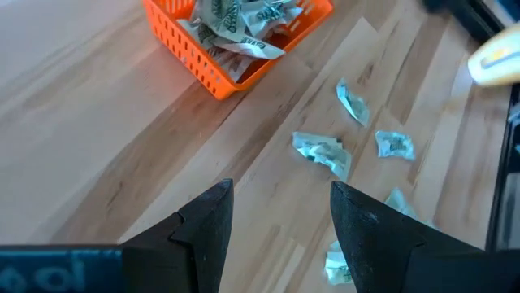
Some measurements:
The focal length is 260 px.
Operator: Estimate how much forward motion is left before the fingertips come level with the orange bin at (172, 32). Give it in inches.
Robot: Approx. 5.0 inches.
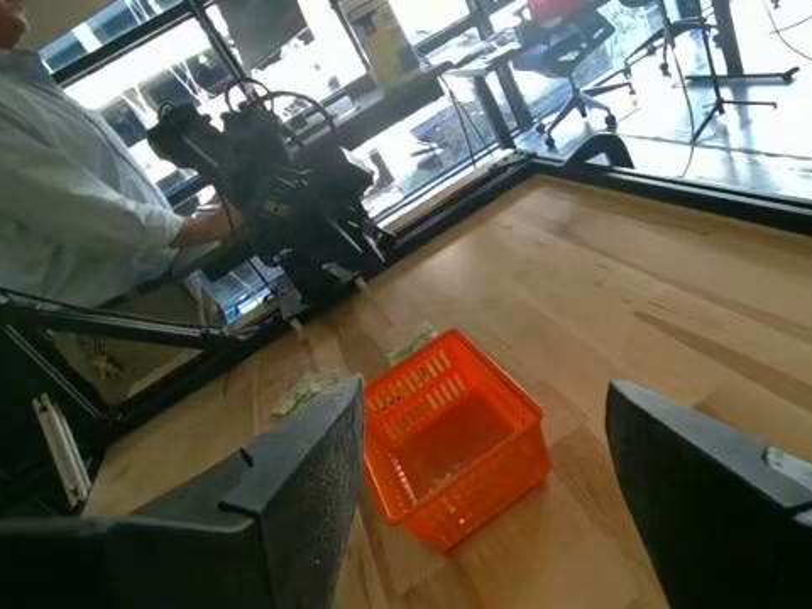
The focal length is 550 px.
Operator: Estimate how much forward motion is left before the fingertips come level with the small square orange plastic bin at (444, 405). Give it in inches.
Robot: Approx. 12.2 inches.
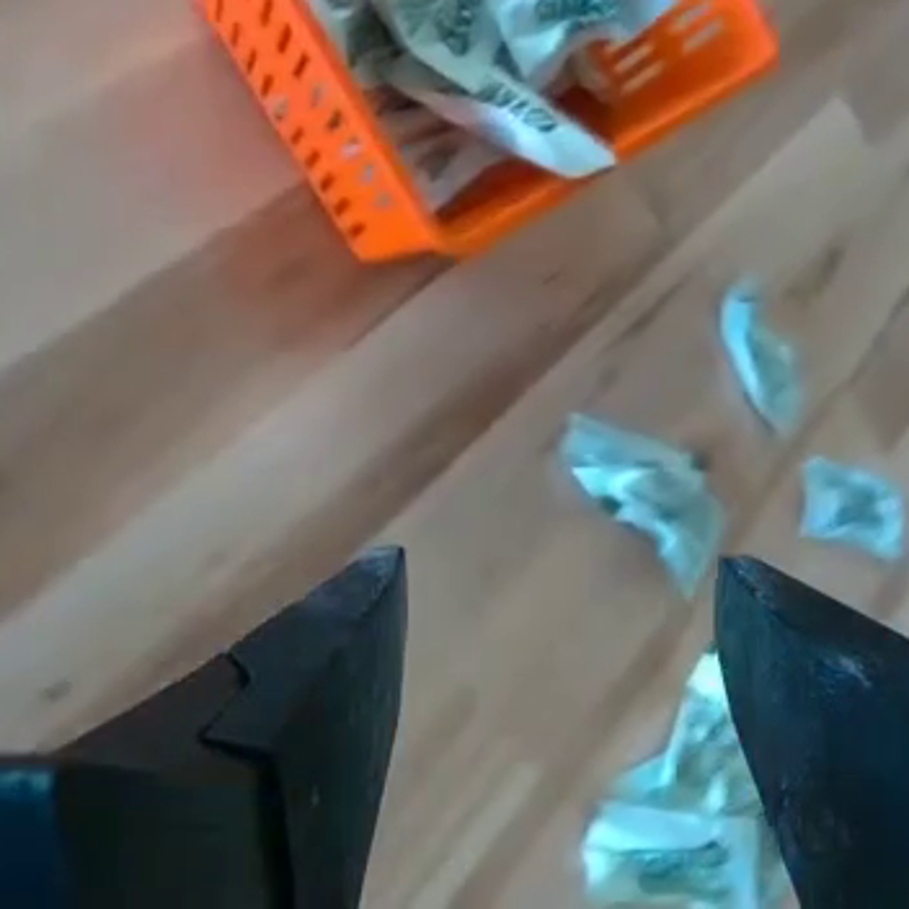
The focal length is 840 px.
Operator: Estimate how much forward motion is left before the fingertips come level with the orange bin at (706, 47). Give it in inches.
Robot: Approx. 8.0 inches.
